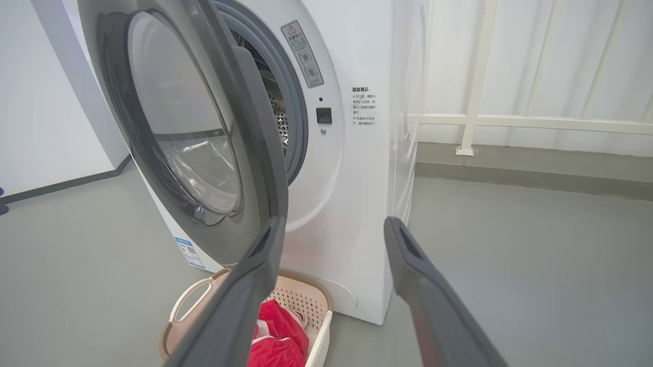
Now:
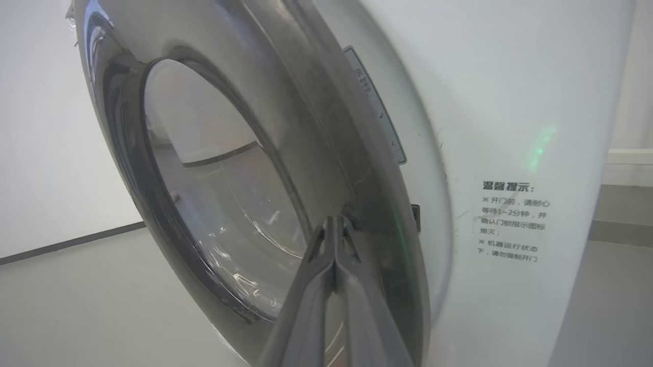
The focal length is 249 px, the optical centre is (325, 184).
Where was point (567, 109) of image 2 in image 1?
[375, 58]
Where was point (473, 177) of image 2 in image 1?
[348, 85]
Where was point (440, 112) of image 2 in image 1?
[336, 59]
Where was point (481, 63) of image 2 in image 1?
[349, 40]
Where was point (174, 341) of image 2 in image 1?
[146, 269]
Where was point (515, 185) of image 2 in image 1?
[363, 88]
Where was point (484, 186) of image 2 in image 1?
[353, 90]
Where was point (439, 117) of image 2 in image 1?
[336, 61]
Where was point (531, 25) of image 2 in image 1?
[363, 27]
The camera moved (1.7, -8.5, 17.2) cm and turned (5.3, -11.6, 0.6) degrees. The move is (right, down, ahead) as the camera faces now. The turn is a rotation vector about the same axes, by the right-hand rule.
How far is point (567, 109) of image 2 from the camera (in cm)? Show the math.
Same point in image 1: (375, 58)
Lens distortion: too large to triangulate
Estimated depth ≈ 8.8 cm
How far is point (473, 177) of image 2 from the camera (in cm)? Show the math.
Same point in image 1: (348, 85)
Lens distortion: small
With the camera's turn undone = (348, 85) rotated by (-5.3, 11.6, -0.6) degrees = (398, 107)
Parallax in x = 398 - 473 = -75 px
Pixels from centre = 398 - 325 = 73 px
Depth = (focal length × move right - pixels from centre × move ahead) / parallax = (249 × 1.7 - 73 × 17.2) / (-75) = (423.3 - 1255.6) / (-75) = -832.3 / (-75) = 11.1 cm
